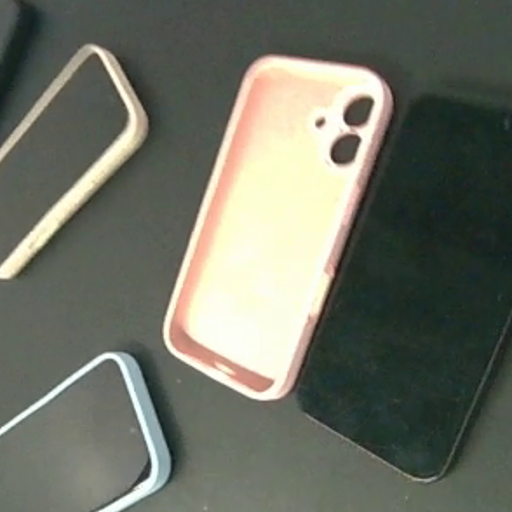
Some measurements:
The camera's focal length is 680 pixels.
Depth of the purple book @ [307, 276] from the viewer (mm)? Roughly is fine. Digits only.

no purple book in view

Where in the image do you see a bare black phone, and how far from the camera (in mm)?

[443, 282], 265 millimeters

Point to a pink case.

[277, 248]

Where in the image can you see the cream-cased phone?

[56, 159]

